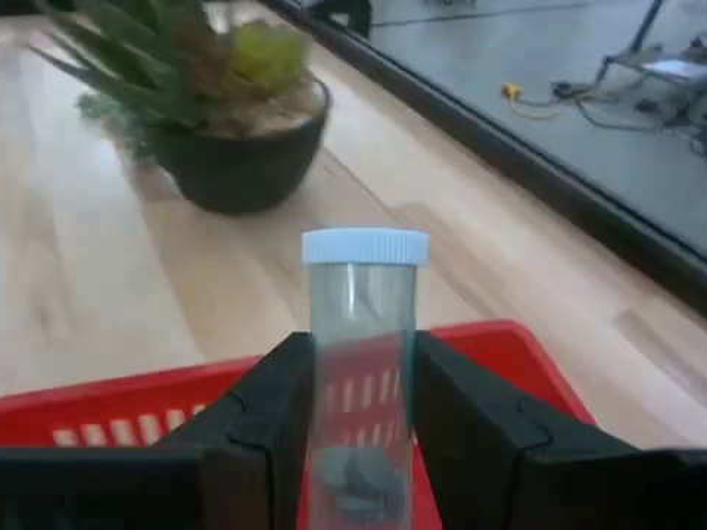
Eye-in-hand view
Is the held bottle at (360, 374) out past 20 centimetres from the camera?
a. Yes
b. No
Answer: b
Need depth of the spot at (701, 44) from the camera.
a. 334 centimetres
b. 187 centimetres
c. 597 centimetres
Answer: a
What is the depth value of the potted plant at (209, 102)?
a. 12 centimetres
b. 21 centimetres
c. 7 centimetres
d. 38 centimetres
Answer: b
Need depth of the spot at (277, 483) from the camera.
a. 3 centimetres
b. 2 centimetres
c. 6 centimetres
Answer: c
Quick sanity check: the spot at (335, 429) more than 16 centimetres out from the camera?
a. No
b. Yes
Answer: a
